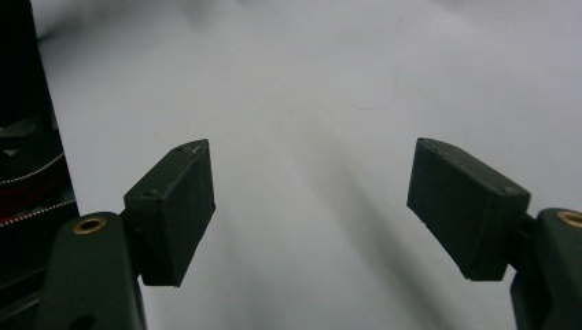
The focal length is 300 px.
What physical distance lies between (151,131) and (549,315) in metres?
0.219

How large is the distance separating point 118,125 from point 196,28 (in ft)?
0.332

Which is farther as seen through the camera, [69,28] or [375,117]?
[69,28]

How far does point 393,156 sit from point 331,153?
1.28 inches

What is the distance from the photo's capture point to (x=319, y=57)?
0.198m

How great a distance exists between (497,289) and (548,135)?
0.077 m

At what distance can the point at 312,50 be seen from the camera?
0.202 metres

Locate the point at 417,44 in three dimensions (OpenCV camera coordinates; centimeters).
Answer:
(7.8, -7.3, 18.1)

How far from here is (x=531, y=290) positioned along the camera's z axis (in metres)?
0.061

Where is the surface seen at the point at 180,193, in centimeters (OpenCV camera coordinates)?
(-2.9, 0.7, 7.8)

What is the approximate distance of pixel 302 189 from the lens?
16.1 centimetres

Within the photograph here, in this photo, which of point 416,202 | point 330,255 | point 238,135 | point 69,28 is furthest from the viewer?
point 69,28

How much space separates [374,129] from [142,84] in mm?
183

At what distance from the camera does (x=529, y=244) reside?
65 millimetres

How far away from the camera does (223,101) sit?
0.669ft

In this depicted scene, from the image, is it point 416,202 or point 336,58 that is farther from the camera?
point 336,58

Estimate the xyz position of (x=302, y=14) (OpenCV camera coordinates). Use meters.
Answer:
(0.009, -0.111, 0.219)

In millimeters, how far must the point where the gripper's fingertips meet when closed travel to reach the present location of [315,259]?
50

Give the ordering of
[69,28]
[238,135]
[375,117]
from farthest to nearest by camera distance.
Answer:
[69,28], [238,135], [375,117]

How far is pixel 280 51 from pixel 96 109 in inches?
6.11

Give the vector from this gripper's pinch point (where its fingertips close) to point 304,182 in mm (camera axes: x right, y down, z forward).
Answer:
(-1, 3, 51)

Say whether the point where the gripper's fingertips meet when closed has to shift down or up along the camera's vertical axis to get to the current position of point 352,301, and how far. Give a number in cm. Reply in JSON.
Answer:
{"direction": "down", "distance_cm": 5.4}

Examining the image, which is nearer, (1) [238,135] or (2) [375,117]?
(2) [375,117]

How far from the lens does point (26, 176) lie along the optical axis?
232 mm

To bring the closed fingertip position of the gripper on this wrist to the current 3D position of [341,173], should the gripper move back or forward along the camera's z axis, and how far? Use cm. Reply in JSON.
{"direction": "forward", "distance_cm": 4.7}

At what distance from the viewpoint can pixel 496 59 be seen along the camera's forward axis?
163 mm

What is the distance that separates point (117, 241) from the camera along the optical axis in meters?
0.064
